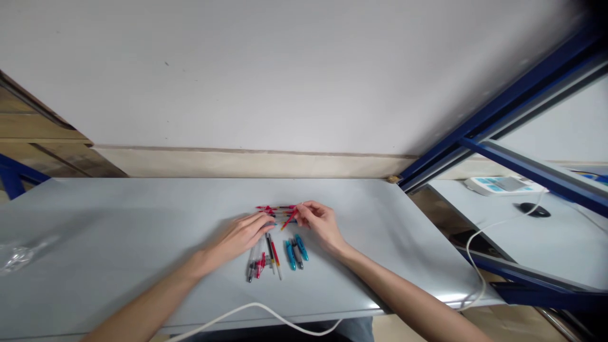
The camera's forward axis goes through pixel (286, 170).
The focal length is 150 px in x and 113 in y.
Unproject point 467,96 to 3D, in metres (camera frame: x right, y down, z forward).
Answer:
(0.385, -0.208, 0.321)

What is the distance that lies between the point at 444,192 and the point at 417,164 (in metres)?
0.21

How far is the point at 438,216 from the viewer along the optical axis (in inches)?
39.72

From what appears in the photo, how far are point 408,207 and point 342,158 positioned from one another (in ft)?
0.91

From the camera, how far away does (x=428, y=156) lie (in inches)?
17.30

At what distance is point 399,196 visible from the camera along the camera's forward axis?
0.48 metres

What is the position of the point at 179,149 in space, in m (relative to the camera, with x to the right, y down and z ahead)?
(-0.296, -0.076, 0.418)

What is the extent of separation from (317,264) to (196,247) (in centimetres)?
24.5

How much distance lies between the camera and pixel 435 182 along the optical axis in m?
0.53

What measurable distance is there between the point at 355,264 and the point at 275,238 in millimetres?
166

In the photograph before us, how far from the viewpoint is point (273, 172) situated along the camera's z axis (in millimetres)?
481

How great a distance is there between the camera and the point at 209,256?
0.27m

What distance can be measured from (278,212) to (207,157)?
285 millimetres

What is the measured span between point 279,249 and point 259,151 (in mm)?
323

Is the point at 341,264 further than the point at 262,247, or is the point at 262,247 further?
the point at 262,247

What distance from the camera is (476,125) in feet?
1.11

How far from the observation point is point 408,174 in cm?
49.2

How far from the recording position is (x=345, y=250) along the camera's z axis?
0.28m

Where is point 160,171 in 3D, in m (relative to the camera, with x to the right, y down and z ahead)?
(-0.405, 0.005, 0.483)
